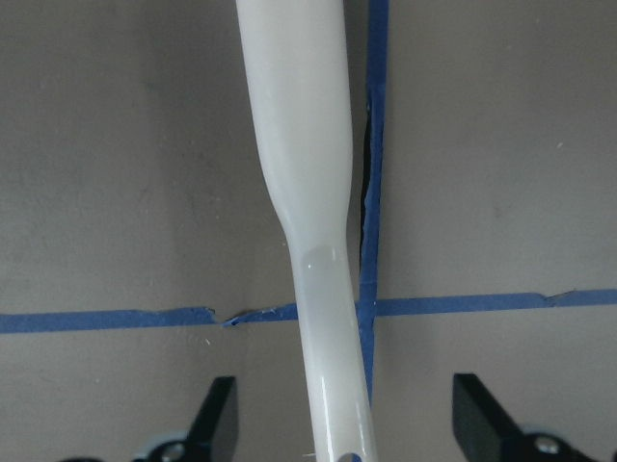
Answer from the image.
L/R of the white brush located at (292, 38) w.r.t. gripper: left
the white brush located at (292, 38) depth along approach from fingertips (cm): 1.2
